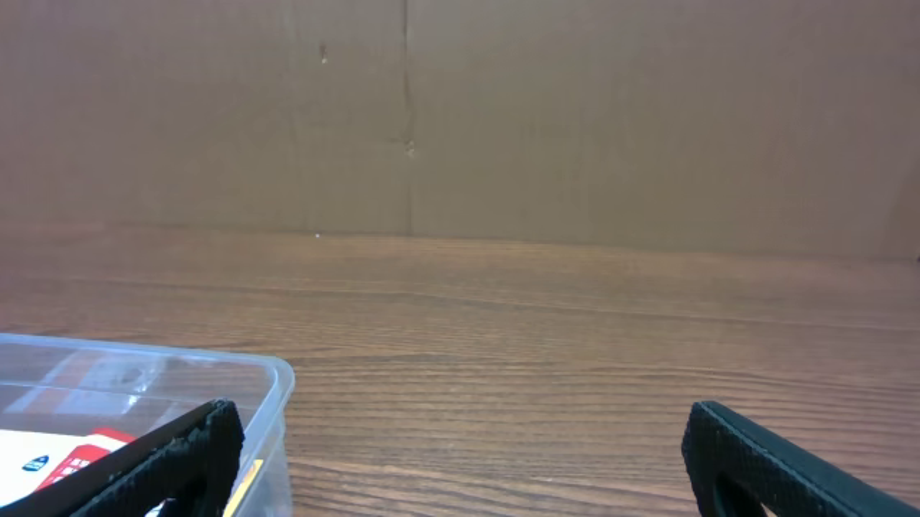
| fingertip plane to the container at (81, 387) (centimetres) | 14.1 |
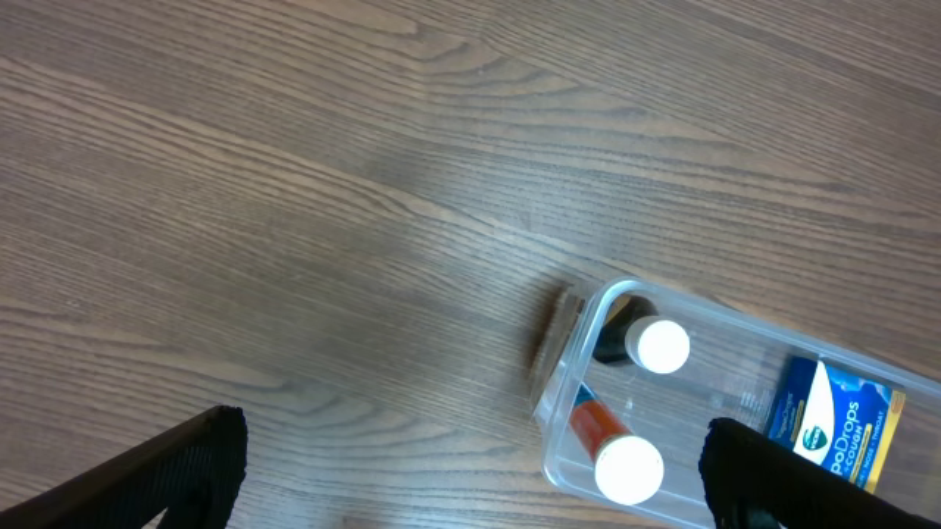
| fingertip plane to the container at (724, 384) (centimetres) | 23.5 |
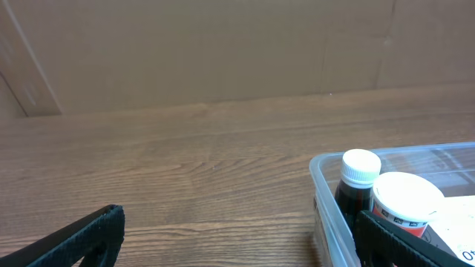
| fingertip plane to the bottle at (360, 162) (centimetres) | 9.6 |
